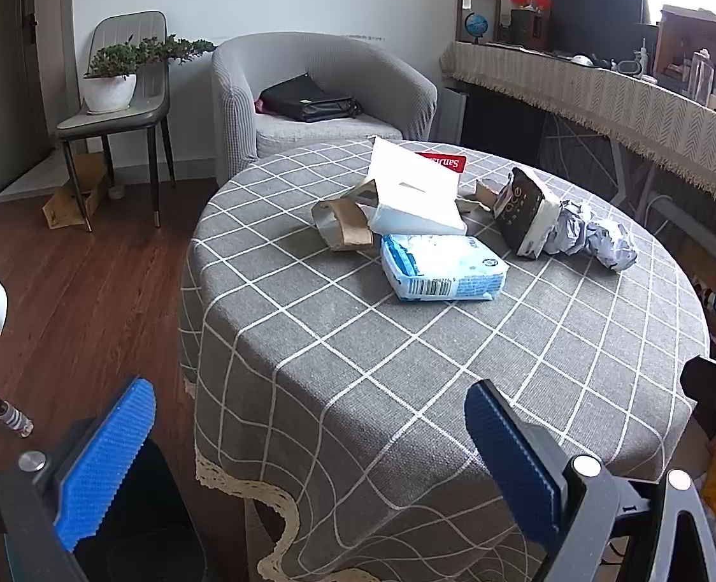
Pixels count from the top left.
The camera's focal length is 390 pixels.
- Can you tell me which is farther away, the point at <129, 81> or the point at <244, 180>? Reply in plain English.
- That would be the point at <129, 81>.
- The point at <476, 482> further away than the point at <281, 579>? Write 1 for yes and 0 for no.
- 0
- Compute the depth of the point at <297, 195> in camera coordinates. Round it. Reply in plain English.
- 0.35 meters, roughly.
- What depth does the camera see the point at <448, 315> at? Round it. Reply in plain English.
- 0.23 meters or so.
